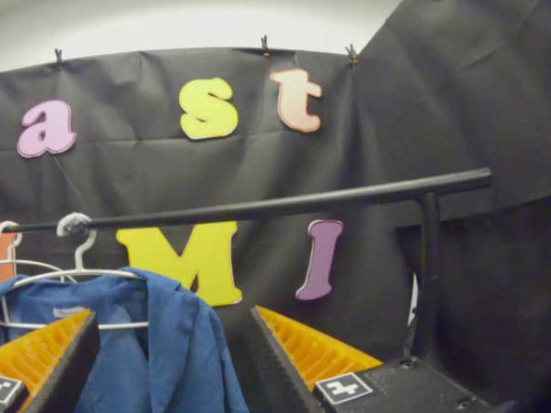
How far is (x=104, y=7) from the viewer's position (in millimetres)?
1527

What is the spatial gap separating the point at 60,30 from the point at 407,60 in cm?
226.4

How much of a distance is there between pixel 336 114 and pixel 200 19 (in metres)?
1.385

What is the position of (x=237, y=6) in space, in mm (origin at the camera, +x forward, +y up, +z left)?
(1768, 1681, 132)

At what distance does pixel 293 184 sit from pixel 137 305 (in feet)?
2.282

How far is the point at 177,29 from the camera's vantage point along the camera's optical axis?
1.603 metres

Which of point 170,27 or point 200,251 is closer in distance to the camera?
point 200,251

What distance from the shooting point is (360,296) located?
98.4 centimetres

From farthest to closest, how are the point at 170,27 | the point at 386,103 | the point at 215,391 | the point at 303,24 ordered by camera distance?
the point at 303,24 > the point at 170,27 > the point at 386,103 > the point at 215,391

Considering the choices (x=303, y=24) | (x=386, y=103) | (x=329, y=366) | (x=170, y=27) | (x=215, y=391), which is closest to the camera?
(x=329, y=366)

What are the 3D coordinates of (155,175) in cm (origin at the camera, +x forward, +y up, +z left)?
(85.6, 10.8, 36.5)

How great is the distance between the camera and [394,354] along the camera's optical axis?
0.984 metres

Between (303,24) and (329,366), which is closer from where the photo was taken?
(329,366)

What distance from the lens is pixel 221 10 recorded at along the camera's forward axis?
67.88 inches

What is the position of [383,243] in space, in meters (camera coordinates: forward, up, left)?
(1.046, -0.151, -0.407)

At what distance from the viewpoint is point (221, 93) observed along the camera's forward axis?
985 mm

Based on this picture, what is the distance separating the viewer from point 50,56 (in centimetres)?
84.5

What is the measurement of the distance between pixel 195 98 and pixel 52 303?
868 mm

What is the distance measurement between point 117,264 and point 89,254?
0.092m

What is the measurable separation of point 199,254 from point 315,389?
31.67 inches

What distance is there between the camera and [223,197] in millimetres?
906

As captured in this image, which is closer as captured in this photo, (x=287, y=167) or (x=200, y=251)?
(x=200, y=251)

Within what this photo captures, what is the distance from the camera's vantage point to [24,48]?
132.1cm
